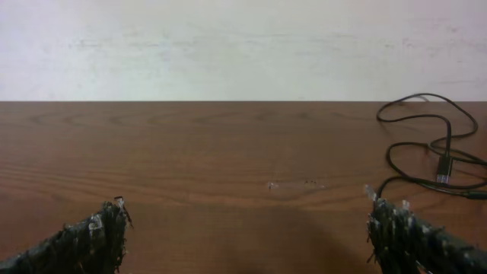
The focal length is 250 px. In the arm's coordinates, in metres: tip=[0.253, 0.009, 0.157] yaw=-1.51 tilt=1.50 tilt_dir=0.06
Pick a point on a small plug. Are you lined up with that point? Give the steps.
Small plug: pixel (444, 172)
Where the gripper would land if lowered straight down: below the image
Error right in the image ≈ 0.296 m
Error up in the image ≈ 0.229 m
Image right, in the arm's axes = (cos(yaw), sin(yaw)) = (cos(-1.51), sin(-1.51)) = (0.061, -0.998)
Image up, in the arm's axes = (-sin(yaw), cos(yaw)) = (0.998, 0.061)
Move = error right × image right + error up × image up = 0.296 × (0.061, -0.998) + 0.229 × (0.998, 0.061) = (0.247, -0.281) m
New position = tip + move = (0.253, 0.009) + (0.247, -0.281) = (0.500, -0.272) m
Distance to move = √(0.247² + (-0.281)²) = 0.374 m
Lined up (within 0.02 m)? 0.374 ≥ 0.02, so no
